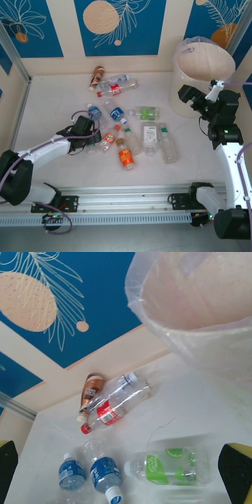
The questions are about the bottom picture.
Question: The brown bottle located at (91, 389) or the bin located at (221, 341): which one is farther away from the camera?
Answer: brown bottle

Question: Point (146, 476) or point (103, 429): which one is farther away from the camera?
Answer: point (103, 429)

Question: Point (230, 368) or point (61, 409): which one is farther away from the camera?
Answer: point (61, 409)

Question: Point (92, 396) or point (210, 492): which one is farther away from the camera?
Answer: point (92, 396)

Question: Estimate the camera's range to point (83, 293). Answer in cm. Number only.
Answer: 49.6

